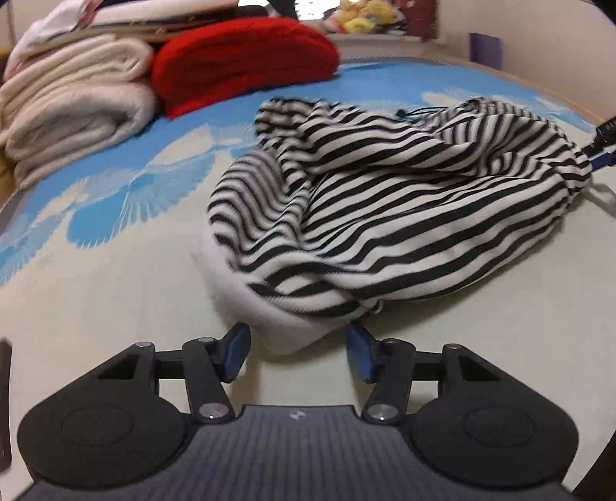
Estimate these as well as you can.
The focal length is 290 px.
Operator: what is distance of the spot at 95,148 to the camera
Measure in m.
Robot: Approximately 0.608m
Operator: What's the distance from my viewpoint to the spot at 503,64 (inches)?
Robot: Approximately 42.4in
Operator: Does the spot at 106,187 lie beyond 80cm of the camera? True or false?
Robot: False
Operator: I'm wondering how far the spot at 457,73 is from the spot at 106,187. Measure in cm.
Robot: Approximately 129.1cm
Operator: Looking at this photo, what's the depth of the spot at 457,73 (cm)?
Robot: Approximately 89.0cm
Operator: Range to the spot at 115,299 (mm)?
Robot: Approximately 221mm
